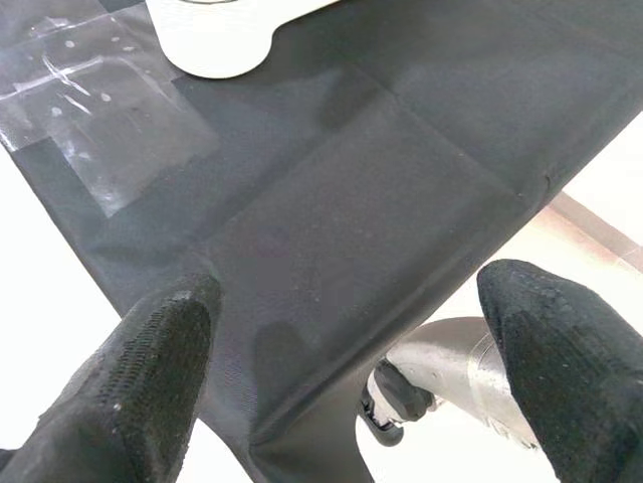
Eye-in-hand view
Compute the depth of the point at (215, 46) in camera coordinates. In cm, please. Return JSON.
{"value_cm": 24.2}
So is the point at (263, 156) further from the camera than 10 centimetres, would you say? Return JSON.
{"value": true}
Does the point at (225, 378) or the point at (161, 131) sit farther from the camera? Return JSON.
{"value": "point at (161, 131)"}
Of the point at (313, 117) and the point at (349, 284), which is a longer way from the camera? Return JSON.
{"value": "point at (313, 117)"}
How far is it from the point at (263, 156) over to the point at (376, 69)? In cm, please. Return JSON.
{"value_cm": 10.3}
Find the distance between the point at (376, 69) and the camera. In cm, please. Return JSON.
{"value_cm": 27.3}
